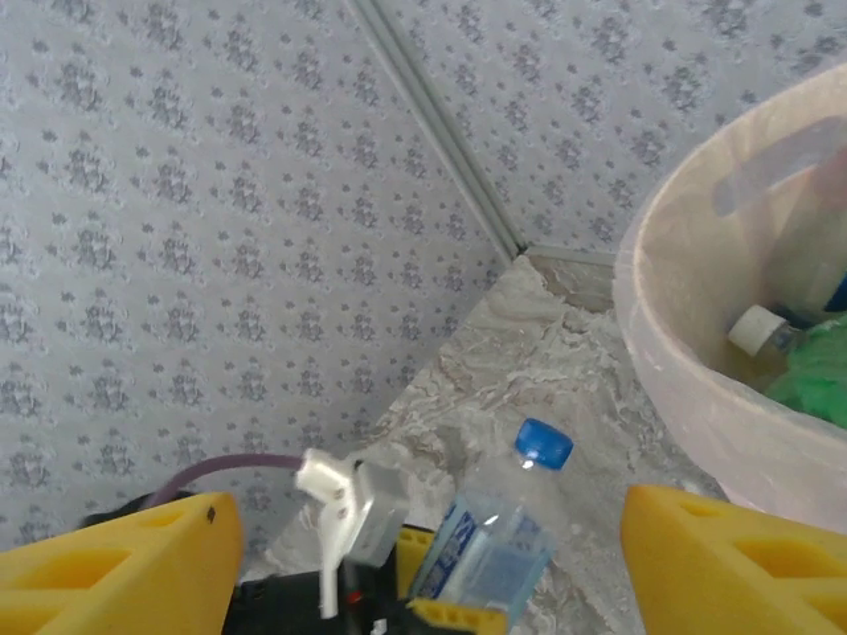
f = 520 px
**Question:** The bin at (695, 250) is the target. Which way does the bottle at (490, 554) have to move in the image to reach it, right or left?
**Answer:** Right.

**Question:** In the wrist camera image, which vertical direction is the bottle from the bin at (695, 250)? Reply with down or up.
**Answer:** Down.

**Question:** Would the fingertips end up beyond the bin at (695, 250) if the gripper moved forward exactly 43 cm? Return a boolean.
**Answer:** True

